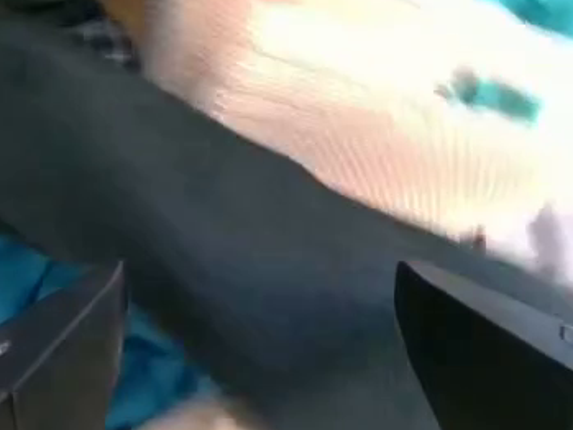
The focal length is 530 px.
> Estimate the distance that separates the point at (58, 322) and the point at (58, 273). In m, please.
0.182 metres.
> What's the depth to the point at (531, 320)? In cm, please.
8.3 centimetres.
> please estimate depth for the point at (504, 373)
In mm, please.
78 millimetres.
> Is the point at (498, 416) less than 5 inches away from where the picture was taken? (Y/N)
Y.
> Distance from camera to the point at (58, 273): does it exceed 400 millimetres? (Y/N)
N.
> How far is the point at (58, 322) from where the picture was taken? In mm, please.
74 millimetres.
